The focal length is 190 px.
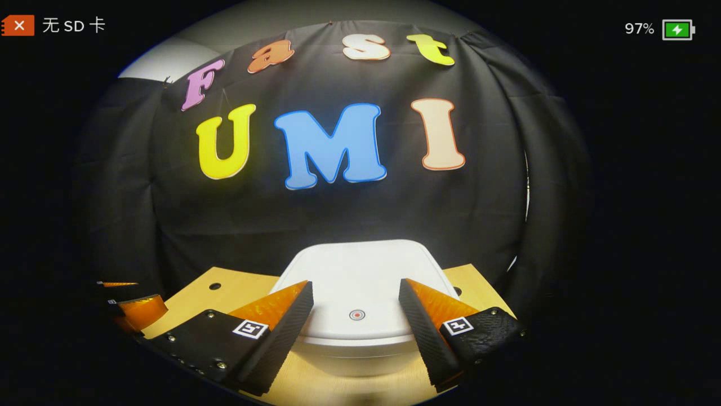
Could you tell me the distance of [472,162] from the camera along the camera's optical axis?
51.6 cm

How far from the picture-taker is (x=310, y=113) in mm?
477

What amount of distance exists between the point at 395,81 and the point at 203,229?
966 millimetres

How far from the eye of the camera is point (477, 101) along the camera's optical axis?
1.487 feet

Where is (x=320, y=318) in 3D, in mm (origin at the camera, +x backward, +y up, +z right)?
(-135, -116, -34)

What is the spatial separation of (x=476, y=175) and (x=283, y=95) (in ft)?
2.411

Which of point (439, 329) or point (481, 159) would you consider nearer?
point (439, 329)

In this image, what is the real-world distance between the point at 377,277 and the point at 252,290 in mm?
500

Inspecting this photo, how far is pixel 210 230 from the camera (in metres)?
0.544

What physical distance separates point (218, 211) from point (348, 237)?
1.665ft

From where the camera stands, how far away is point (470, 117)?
1.558ft

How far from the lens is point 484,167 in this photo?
515mm

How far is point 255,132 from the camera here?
47.9 centimetres

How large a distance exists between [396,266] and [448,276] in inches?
16.89

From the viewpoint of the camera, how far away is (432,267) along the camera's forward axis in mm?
207

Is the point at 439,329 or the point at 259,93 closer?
the point at 439,329

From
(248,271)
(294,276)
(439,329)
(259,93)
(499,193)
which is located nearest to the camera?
(439,329)

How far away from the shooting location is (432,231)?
22.69 inches

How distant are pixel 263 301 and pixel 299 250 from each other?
1.688 feet

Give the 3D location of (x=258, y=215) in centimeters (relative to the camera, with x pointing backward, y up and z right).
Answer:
(-55.1, -2.9, -33.7)

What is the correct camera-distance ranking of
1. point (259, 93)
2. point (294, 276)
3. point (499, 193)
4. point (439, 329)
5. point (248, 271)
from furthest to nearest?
point (248, 271), point (499, 193), point (259, 93), point (294, 276), point (439, 329)

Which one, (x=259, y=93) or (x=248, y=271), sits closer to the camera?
(x=259, y=93)

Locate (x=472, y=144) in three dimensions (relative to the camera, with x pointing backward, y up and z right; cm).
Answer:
(-50.0, 24.9, 40.3)
